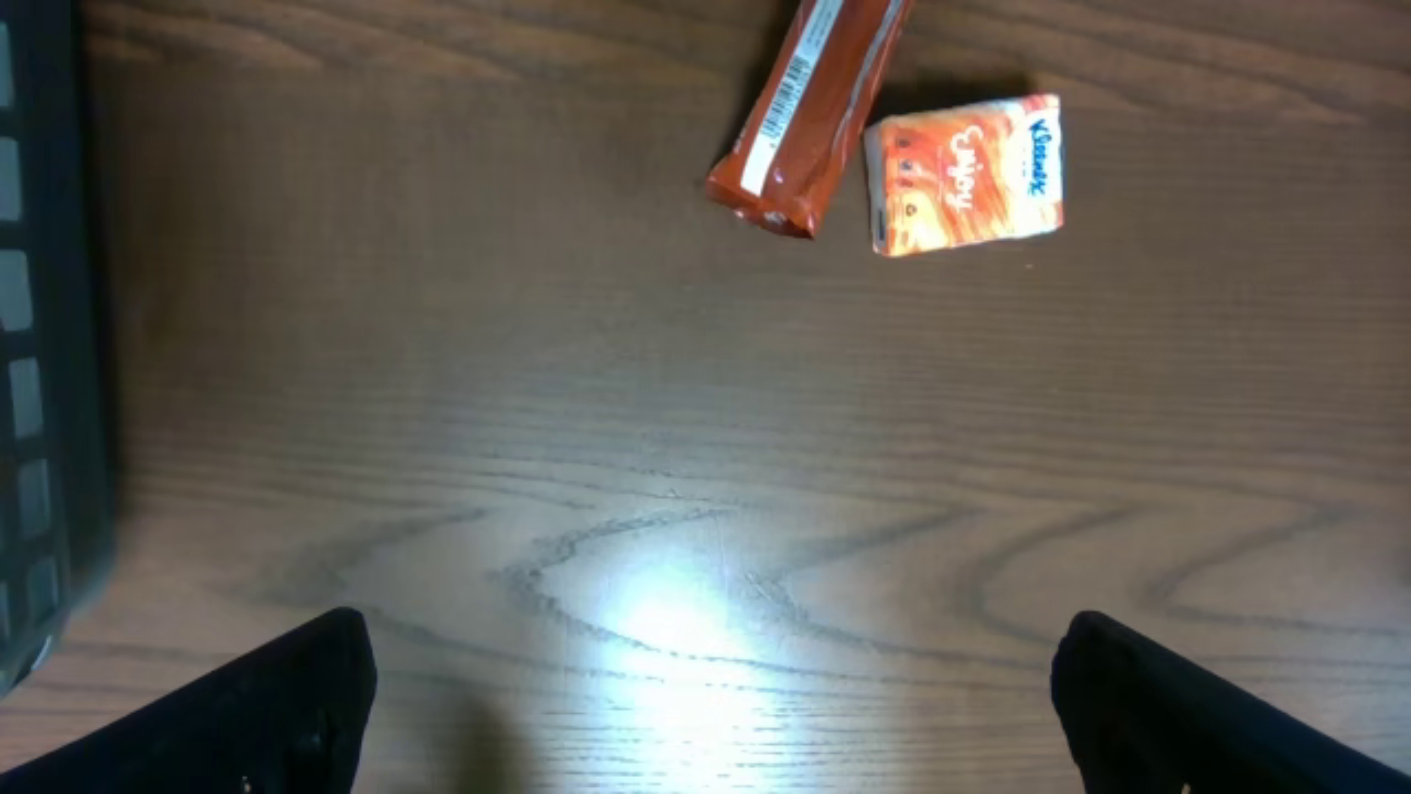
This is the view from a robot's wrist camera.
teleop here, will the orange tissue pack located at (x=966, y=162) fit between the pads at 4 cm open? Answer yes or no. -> no
